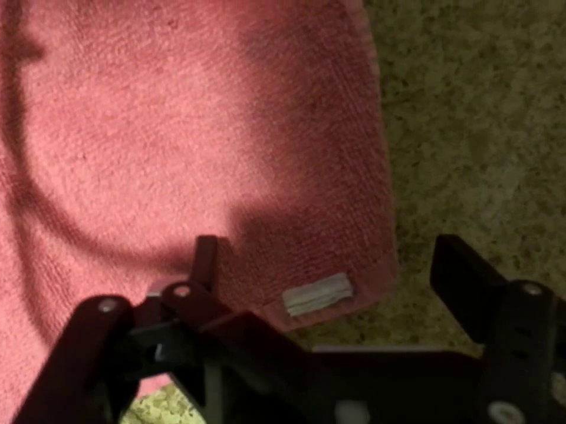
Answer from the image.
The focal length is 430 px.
Quick one: depth of the small white tag at (x=318, y=295)? Reply in plain English.

Around 16.0 centimeters.

Which one is more in the foreground, the point at (x=123, y=85) or the point at (x=181, y=299)? Reply in plain English.

the point at (x=181, y=299)

Determine the distance from the small white tag at (x=318, y=295) to the point at (x=212, y=368). Reply in plain English.

Around 7.0 centimeters, point to point.

how far away is the point at (x=131, y=225) from the camera in this shot
Reply in plain English.

16.8 centimeters, roughly.

What is the true 3D distance from the point at (x=540, y=96) to the point at (x=181, y=299)? Reply in plain English.

Around 15.7 centimeters, point to point.

